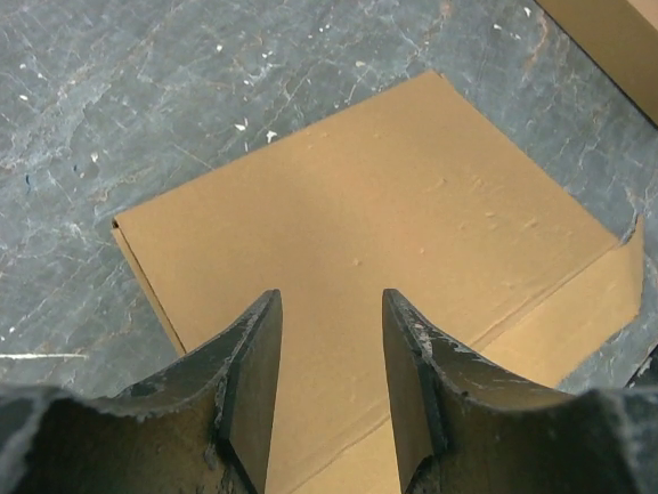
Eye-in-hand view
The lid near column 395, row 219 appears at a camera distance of 288 millimeters.
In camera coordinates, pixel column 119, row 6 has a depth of 361 millimeters.
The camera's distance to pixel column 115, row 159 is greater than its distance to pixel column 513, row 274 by 57 millimeters.
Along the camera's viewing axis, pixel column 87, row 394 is 290 millimeters out.
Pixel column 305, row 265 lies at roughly 275 millimeters from the camera.
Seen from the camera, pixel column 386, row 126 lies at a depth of 312 millimeters.
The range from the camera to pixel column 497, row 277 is 273 millimeters.
